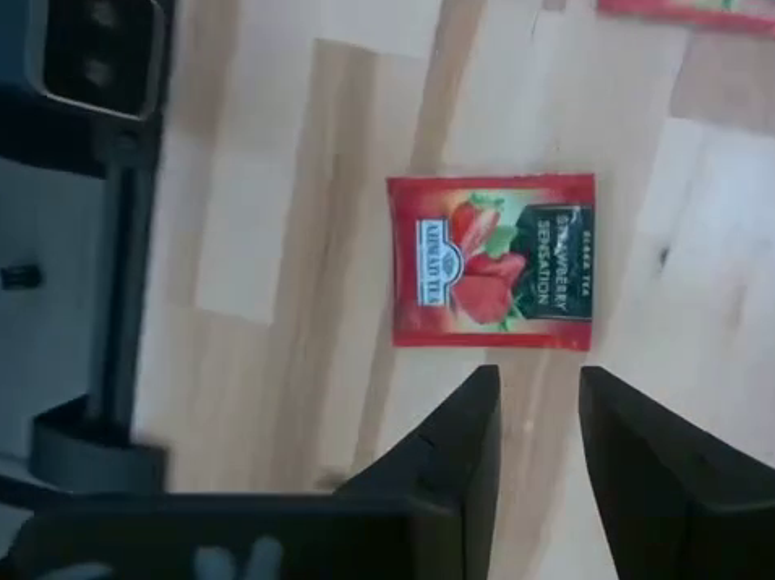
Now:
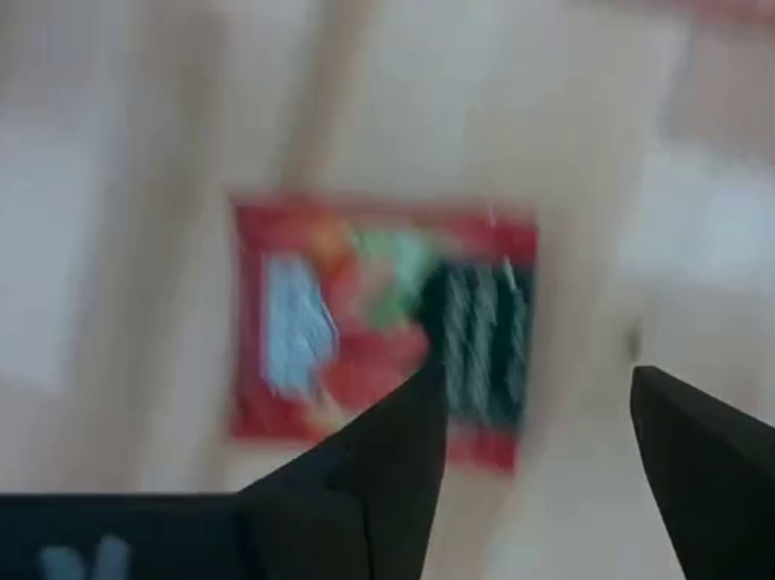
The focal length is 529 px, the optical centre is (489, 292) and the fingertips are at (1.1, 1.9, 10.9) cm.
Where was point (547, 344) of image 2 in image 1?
[606, 260]
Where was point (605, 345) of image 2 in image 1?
[645, 259]
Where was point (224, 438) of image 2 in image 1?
[393, 343]
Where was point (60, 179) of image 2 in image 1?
[270, 178]
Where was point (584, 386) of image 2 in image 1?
[633, 288]
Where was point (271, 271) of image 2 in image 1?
[418, 225]
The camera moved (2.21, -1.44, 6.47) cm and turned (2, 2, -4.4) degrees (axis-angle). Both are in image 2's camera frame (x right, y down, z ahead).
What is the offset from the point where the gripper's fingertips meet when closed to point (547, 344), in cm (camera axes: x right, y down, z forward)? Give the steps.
Same point in image 1: (606, 260)
Lens distortion: small
Without the rotation = (606, 260) rotated by (-2, -2, 4.4) degrees = (588, 287)
Parallax in y = 287 - 344 = -57 px
Pixels from centre = 287 - 292 = -5 px
Depth = (focal length * move down - pixels from centre * move ahead) / parallax = (529 * (-1.44) - (-5) * 6.47) / (-57) = (-761.76 - (-32.35)) / (-57) = -729.41 / (-57) = 12.8 cm
Right of the camera = (x - centre x) * depth / focal length = (547 - 489) * 12.8 / 529 = 1.4 cm
Down from the camera = (y - centre y) * depth / focal length = (344 - 292) * 12.8 / 529 = 1.3 cm
From the fingertips = (right, down, depth) - fingertips = (1.4, 1.3, 12.8) - (1.1, 1.9, 10.9) = (0.3, -0.6, 1.9) cm
Between the fingers? no
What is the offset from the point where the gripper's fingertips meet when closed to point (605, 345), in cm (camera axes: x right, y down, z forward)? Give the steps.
Same point in image 1: (645, 259)
Lens distortion: small
Without the rotation = (645, 259) rotated by (-2, -2, 4.4) degrees = (626, 289)
Parallax in y = 289 - 345 = -56 px
Pixels from centre = 289 - 292 = -3 px
Depth = (focal length * move down - pixels from centre * move ahead) / parallax = (529 * (-1.44) - (-3) * 6.47) / (-56) = (-761.76 - (-19.41)) / (-56) = -742.35 / (-56) = 13.3 cm
Right of the camera = (x - centre x) * depth / focal length = (605 - 489) * 13.3 / 529 = 2.9 cm
Down from the camera = (y - centre y) * depth / focal length = (345 - 292) * 13.3 / 529 = 1.3 cm
From the fingertips = (right, down, depth) - fingertips = (2.9, 1.3, 13.3) - (1.1, 1.9, 10.9) = (1.8, -0.6, 2.4) cm
Between the fingers? no
